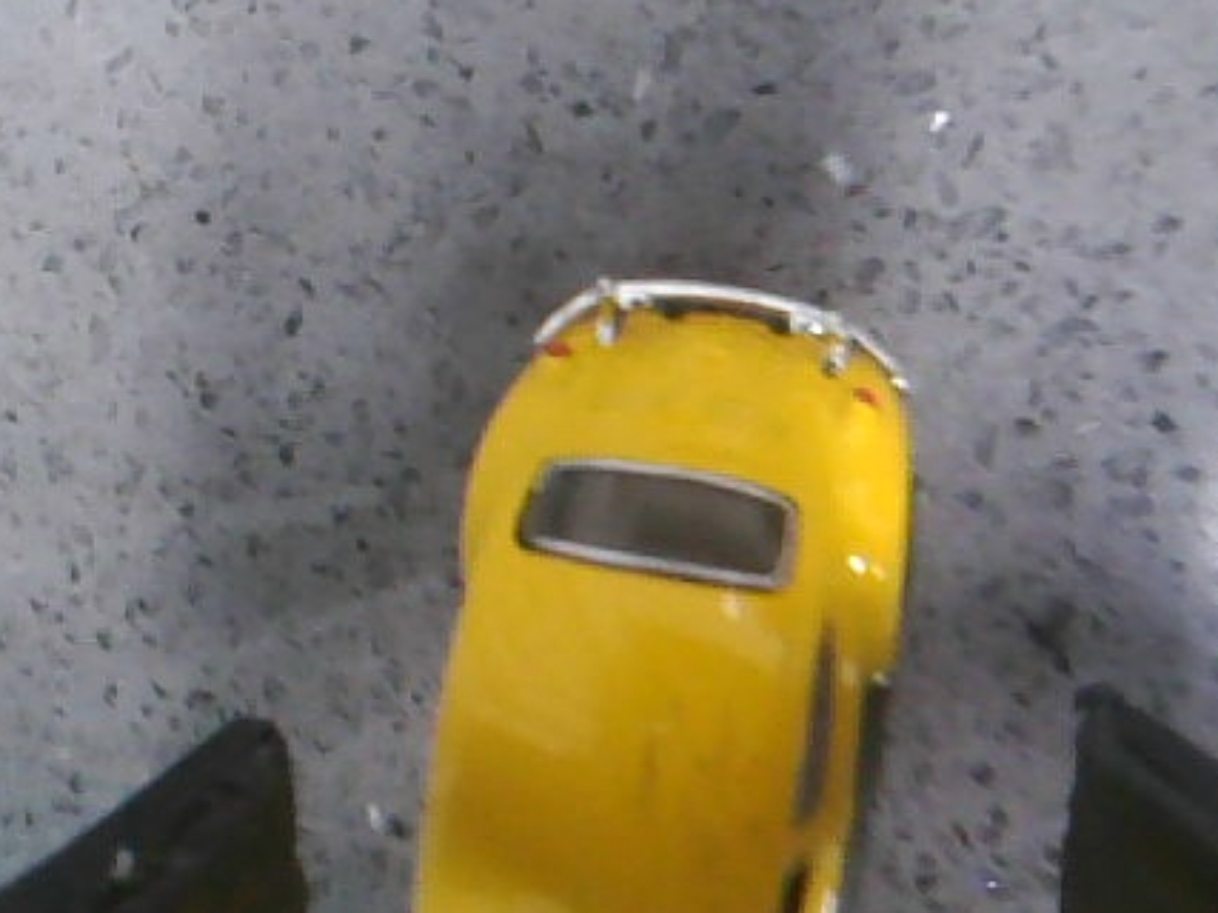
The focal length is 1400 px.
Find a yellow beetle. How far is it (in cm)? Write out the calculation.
Position in the image: (683, 540)
Edges: (438, 736), (853, 795)
Span in pixels = √((853 − 438)² + (795 − 736)²) = 419 px
True span ≈ 4.0 cm
Distance = focal length × true span / span in pixels = 1400 × 4.0 / 419 = 13.4 cm
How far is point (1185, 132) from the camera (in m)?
0.15
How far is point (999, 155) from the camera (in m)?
0.15
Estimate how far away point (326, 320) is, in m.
0.17
